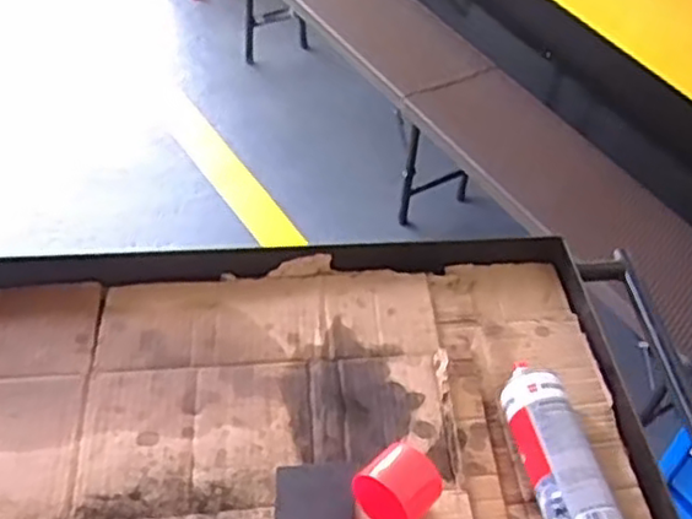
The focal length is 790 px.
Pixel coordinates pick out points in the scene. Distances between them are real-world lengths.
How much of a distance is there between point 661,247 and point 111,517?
1259 millimetres

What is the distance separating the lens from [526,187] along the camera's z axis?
1694 millimetres

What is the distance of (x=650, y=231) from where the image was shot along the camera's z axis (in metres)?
1.627

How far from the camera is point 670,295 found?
1.491 meters

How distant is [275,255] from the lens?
0.903m

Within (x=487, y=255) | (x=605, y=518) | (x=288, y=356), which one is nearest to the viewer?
(x=605, y=518)

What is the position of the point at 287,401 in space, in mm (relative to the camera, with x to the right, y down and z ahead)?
(-55, 142, 794)

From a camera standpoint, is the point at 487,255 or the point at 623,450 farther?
the point at 487,255

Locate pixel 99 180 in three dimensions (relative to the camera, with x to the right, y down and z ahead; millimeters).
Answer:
(-611, -195, 2131)

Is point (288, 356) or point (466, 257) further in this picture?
point (466, 257)

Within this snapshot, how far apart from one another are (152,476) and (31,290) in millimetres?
265

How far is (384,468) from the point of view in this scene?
2.219 feet

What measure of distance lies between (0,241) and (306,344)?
135.2 cm

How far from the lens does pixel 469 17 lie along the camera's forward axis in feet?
7.632

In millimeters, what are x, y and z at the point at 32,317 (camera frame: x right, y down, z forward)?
(-315, 61, 862)

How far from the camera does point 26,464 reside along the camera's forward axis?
74.5cm

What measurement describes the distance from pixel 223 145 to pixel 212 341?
1.695 metres

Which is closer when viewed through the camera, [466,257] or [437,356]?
[437,356]

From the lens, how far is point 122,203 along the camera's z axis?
2.107 m

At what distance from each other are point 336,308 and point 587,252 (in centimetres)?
98.0

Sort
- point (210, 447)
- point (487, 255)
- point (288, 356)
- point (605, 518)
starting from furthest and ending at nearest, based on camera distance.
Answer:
point (487, 255), point (288, 356), point (210, 447), point (605, 518)

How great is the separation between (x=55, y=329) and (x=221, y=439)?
21.9cm

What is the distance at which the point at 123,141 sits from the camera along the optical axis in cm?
235.3
